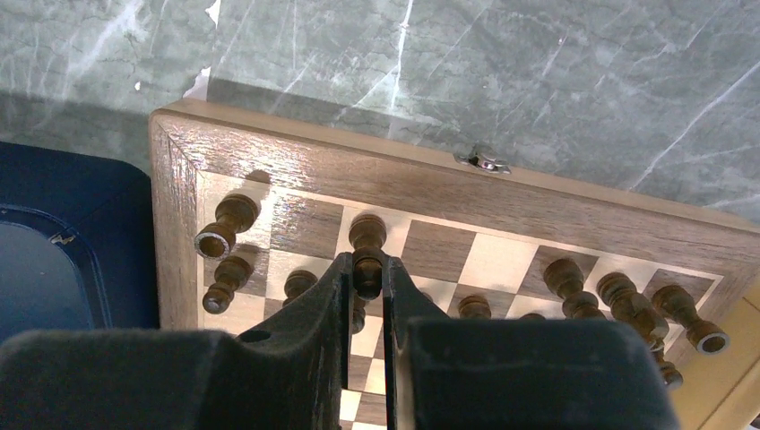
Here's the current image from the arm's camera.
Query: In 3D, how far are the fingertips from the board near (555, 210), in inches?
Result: 3 inches.
